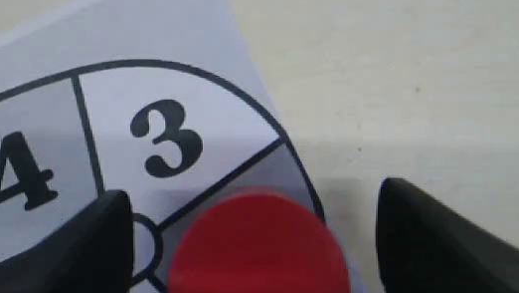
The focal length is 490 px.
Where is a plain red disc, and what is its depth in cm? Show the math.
Pixel: (259, 287)
Endpoints: (168, 279), (348, 279)
Size in the image = 348 - 168 = 180 px
Real size ≈ 3.3 cm
Depth = focal length · real size / size in the image = 490 · 3.3 / 180 = 9.0 cm
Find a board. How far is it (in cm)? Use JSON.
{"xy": [130, 90], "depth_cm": 15.1}
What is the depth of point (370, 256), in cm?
14.3
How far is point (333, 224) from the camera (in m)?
0.144
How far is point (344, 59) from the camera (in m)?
0.150
